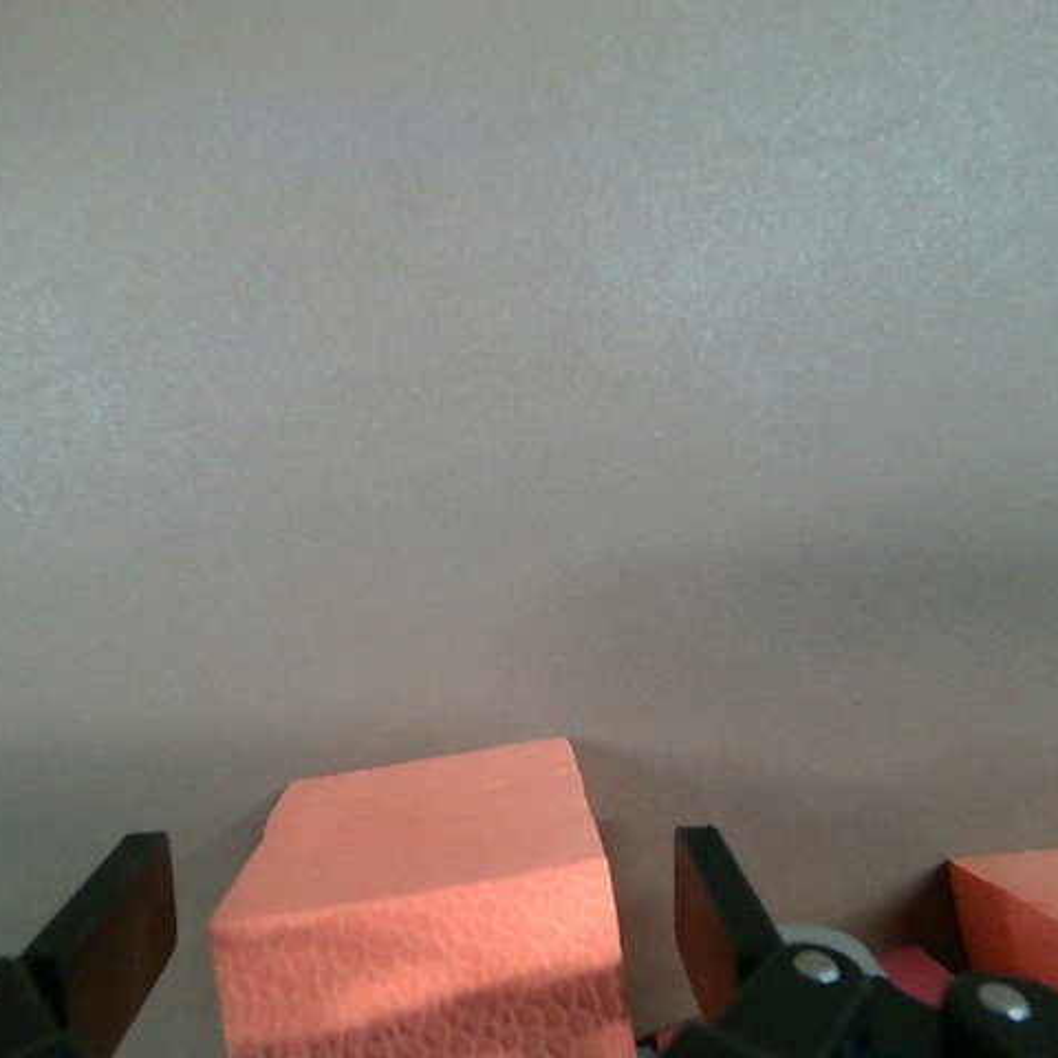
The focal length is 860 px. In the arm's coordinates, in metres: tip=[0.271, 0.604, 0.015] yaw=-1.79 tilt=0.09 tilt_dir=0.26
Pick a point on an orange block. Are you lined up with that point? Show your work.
Orange block: at (422, 909)
Spot straight below the gripper: (427, 842)
Offset right in the image ≈ 0.004 m
Offset up in the image ≈ 0.008 m, after correcting for the viewing angle (in raw pixels, the point is below the landing spot)
Image right, in the arm's axes = (cos(yaw), sin(yaw)) = (cos(-1.79), sin(-1.79)) = (-0.217, -0.976)
Image up, in the arm's axes = (-sin(yaw), cos(yaw)) = (0.976, -0.217)
Move = offset right × image right + offset up × image up = 0.004 × (-0.217, -0.976) + 0.008 × (0.976, -0.217) = (0.007, -0.006) m
Target = tip + move = (0.271, 0.604) + (0.007, -0.006) = (0.278, 0.598) m
Distance to move = √(0.007² + (-0.006)²) = 0.009 m
Lined up (within 0.02 m)? 0.009 < 0.02, so yes
